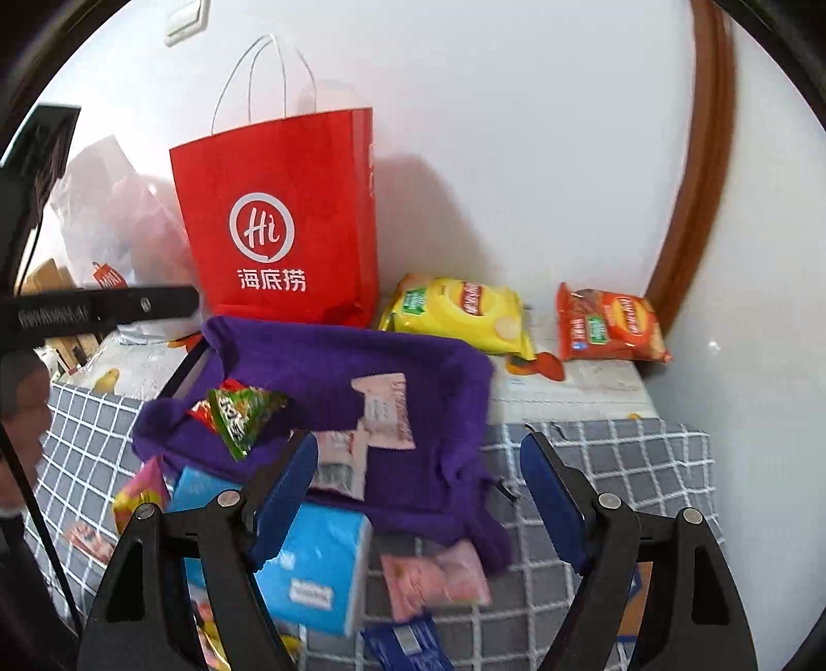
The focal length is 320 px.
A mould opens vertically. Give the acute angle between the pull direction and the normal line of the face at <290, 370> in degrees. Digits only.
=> 5
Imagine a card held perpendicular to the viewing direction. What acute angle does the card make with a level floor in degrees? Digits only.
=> 52
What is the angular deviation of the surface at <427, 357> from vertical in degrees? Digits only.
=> 42
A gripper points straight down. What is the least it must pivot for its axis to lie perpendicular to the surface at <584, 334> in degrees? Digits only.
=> 35
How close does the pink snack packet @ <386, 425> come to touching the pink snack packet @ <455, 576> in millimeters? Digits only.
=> 103
